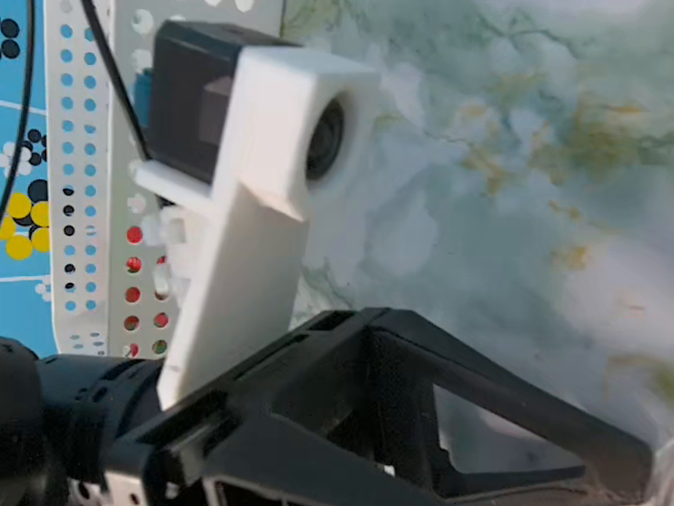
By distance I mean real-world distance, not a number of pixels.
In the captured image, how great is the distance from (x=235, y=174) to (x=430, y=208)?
93 mm

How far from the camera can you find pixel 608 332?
0.156 meters

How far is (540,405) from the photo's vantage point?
15.7 centimetres

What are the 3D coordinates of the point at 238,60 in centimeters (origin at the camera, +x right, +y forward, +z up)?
(-2.1, 13.0, 3.7)

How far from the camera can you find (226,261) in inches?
5.64

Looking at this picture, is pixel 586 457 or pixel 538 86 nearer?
pixel 586 457

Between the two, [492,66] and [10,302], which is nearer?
[492,66]

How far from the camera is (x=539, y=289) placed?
0.173 metres

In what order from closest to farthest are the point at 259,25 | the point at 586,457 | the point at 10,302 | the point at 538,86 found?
the point at 586,457, the point at 538,86, the point at 259,25, the point at 10,302

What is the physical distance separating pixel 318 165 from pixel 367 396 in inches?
2.99

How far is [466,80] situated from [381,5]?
0.184 feet

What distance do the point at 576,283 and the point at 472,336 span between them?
0.041 meters

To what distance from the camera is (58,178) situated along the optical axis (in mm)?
452

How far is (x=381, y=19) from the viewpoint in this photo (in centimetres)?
23.4

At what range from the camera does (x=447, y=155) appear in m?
0.203

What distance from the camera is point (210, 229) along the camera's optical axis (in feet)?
0.454

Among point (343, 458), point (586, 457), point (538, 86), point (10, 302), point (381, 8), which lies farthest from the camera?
point (10, 302)

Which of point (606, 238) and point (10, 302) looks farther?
point (10, 302)

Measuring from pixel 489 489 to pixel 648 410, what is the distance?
0.151 ft

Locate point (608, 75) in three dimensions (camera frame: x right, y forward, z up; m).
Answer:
(0.065, 0.158, 0.039)

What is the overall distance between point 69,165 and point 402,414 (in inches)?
14.39

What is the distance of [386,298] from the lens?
23.2cm

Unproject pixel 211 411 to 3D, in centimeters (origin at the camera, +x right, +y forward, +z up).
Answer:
(-3.1, 14.8, -3.8)
